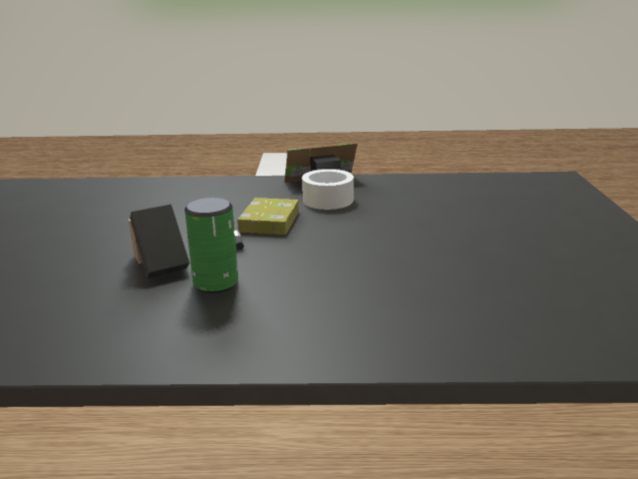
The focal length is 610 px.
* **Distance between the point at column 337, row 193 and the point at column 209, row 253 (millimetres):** 379
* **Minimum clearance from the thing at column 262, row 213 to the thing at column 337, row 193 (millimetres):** 33
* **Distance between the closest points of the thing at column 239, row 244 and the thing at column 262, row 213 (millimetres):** 23
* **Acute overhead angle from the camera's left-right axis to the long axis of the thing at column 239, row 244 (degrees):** 75
